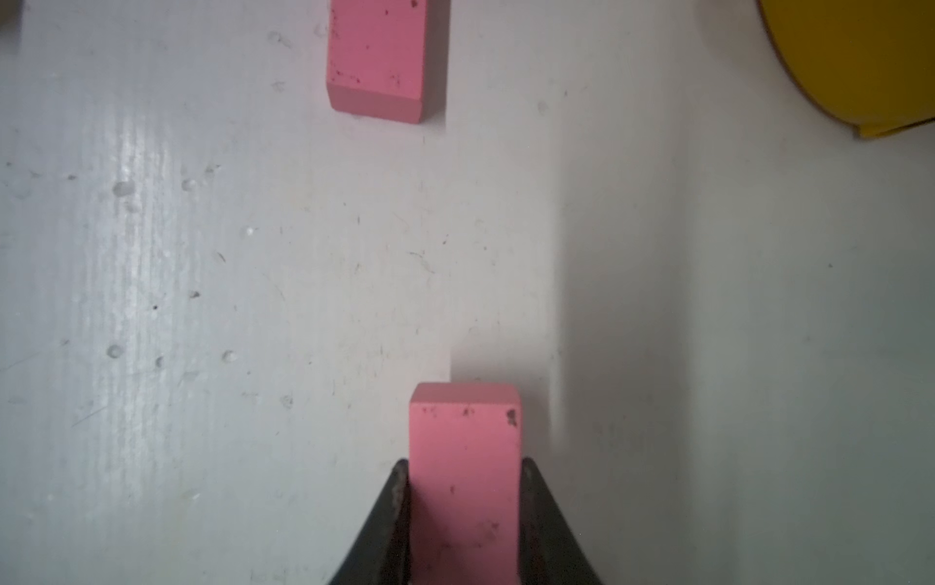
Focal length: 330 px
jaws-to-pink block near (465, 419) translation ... 0mm to the left, 23mm up, 2mm back.
